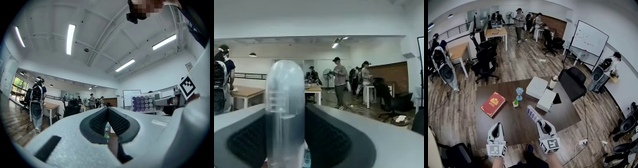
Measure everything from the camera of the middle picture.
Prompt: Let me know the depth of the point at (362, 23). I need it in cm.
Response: 290.5

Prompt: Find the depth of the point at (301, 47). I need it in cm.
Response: 524.0

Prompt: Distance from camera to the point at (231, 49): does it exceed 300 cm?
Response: Yes

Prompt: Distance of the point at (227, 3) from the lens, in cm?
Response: 246.2

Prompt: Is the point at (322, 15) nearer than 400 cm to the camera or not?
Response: Yes

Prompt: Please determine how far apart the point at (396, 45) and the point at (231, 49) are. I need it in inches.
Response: 279.6

